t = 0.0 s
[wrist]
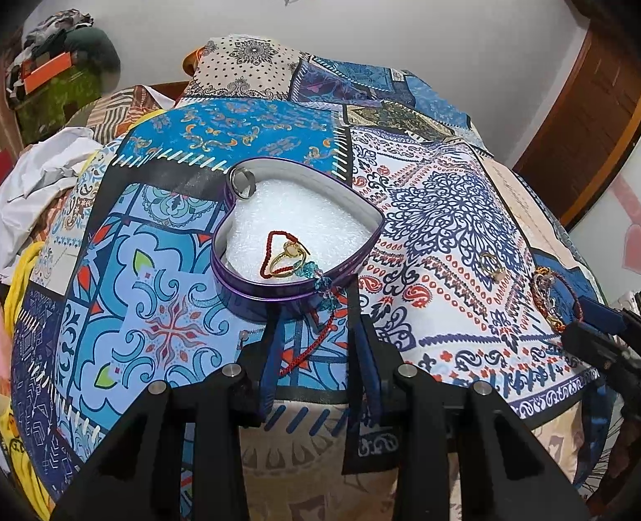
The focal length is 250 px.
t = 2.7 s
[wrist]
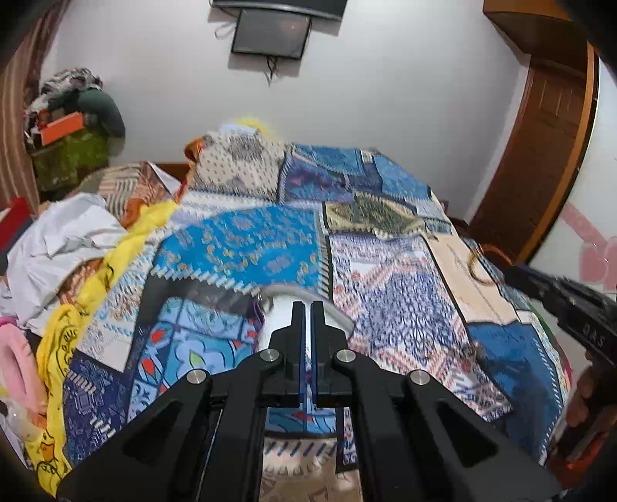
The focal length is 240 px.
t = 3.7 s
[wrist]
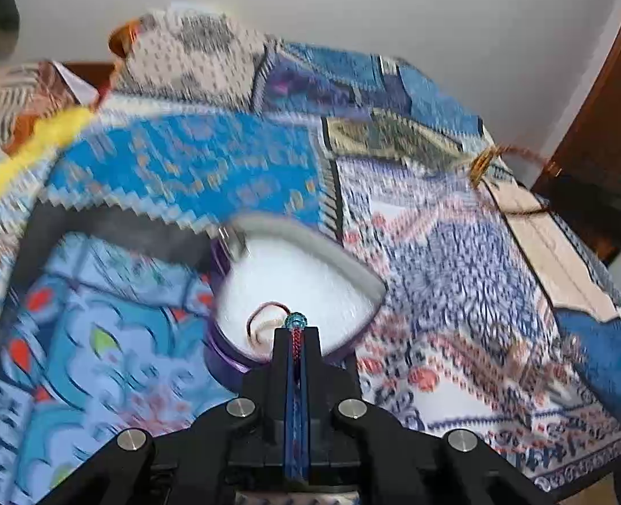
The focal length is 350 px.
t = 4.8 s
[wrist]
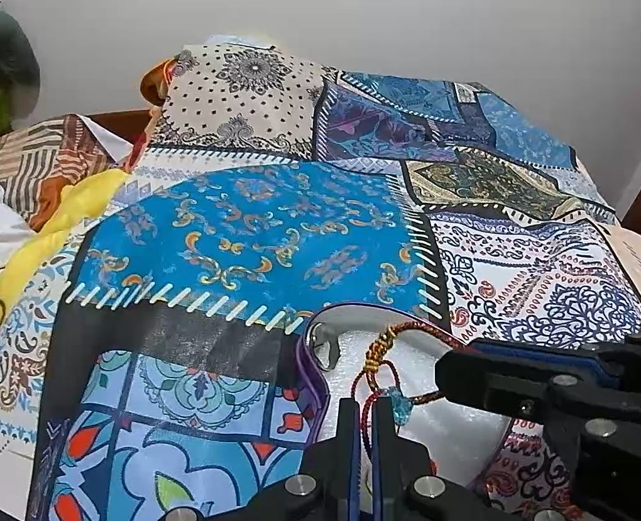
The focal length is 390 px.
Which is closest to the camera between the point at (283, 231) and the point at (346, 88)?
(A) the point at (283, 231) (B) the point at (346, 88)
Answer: A
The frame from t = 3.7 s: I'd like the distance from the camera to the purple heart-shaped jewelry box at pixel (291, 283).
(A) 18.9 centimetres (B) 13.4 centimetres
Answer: A
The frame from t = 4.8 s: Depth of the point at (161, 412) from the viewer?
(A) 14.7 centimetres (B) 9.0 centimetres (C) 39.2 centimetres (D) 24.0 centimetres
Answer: A
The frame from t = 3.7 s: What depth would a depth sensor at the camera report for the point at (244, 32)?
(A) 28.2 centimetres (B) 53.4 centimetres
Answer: B
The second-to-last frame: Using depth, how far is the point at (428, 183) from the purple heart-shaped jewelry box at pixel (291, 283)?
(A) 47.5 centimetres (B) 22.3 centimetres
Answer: B
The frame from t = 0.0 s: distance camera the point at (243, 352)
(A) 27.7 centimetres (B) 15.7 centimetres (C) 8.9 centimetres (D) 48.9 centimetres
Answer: C
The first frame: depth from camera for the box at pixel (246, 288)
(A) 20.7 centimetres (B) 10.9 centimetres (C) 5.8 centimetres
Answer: B
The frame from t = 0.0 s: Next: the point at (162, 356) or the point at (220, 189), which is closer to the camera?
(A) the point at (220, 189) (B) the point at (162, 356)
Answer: B
